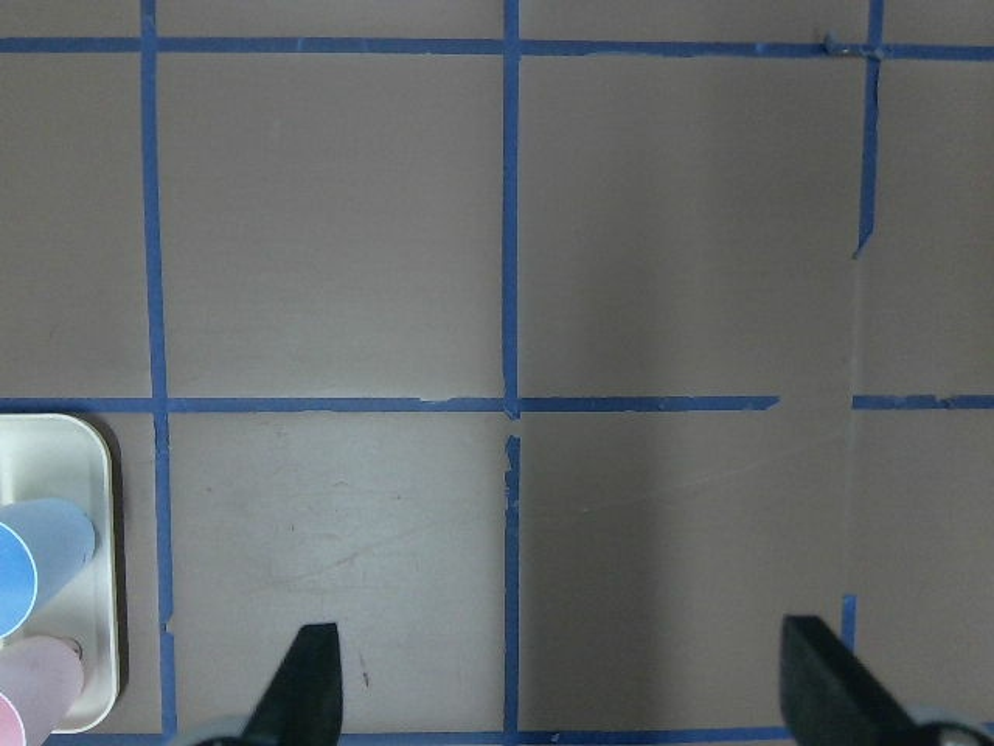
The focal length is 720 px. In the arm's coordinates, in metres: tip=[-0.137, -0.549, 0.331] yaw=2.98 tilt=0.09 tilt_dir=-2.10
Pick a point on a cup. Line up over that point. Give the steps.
Cup: pixel (47, 535)
Going straight down, the gripper lands at: (508, 445)
Error right in the image ≈ -0.284 m
Error up in the image ≈ -0.041 m
Image right, in the arm's axes = (cos(yaw), sin(yaw)) = (cos(2.98), sin(2.98)) = (-0.987, 0.161)
Image up, in the arm's axes = (-sin(yaw), cos(yaw)) = (-0.161, -0.987)
Move = error right × image right + error up × image up = -0.284 × (-0.987, 0.161) + (-0.041) × (-0.161, -0.987) = (0.287, -0.005) m
New position = tip + move = (-0.137, -0.549) + (0.287, -0.005) = (0.150, -0.554) m
Distance to move = √(0.287² + (-0.005)²) = 0.287 m
Lined up before moving (within 0.02 m)? 0.287 ≥ 0.02, so no
